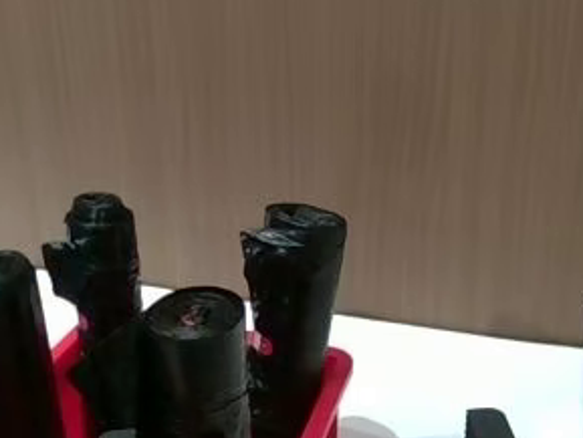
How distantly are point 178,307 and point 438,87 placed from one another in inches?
12.03

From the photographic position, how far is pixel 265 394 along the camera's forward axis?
0.45 meters

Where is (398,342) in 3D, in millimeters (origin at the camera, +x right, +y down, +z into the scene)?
(84, 96, 628)

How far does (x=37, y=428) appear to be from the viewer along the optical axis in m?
0.39

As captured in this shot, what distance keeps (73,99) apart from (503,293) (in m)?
0.39

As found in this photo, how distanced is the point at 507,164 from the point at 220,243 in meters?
0.25

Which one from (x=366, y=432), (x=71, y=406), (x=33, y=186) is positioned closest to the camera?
(x=71, y=406)

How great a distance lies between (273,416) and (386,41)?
27.9cm

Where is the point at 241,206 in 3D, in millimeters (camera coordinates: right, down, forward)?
(-42, -10, 658)

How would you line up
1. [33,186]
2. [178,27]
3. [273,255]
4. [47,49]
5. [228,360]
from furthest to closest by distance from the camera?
[33,186], [47,49], [178,27], [273,255], [228,360]

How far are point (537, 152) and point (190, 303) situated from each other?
0.32m

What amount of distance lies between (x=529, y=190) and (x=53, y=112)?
39.6 cm

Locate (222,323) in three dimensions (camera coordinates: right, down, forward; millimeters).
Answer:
(-28, 43, 331)

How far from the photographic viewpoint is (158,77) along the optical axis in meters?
0.64

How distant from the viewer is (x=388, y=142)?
0.60 meters

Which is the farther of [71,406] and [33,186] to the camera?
[33,186]

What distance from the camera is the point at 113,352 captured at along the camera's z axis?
1.104ft

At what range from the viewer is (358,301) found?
0.66 m

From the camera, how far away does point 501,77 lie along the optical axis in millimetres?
556

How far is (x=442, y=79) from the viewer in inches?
22.38

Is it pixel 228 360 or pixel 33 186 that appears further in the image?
pixel 33 186

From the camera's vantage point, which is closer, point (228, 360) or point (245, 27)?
point (228, 360)

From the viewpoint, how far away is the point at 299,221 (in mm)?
431
